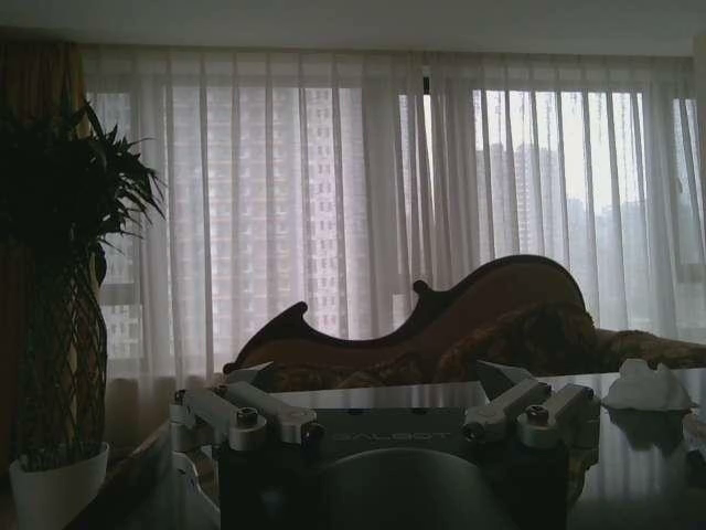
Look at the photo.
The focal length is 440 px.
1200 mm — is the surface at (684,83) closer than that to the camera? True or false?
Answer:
False
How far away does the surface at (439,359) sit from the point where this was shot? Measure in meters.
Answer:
1.785 m
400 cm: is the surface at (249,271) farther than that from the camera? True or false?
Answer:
False
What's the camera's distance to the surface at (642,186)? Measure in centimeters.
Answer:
276.3 cm
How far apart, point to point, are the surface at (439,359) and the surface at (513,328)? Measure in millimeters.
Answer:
325 mm
